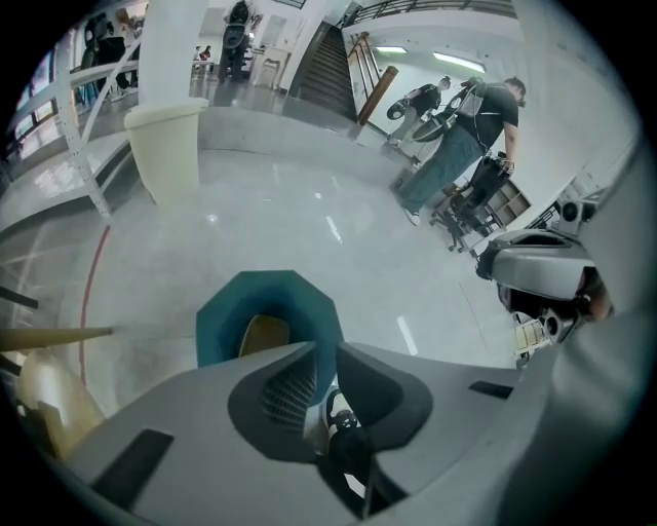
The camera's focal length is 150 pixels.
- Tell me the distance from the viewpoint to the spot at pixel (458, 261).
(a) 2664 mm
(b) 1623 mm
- (b) 1623 mm
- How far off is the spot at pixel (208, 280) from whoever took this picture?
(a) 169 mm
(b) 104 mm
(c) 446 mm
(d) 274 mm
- (c) 446 mm
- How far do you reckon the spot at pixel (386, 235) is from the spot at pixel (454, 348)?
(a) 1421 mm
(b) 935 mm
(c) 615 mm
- (b) 935 mm
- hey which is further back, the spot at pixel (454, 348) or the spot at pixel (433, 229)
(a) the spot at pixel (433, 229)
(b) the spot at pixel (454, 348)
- (a) the spot at pixel (433, 229)
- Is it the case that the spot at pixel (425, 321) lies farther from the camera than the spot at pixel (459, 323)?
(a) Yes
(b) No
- (b) No
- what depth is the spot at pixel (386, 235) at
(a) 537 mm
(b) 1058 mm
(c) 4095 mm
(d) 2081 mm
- (b) 1058 mm
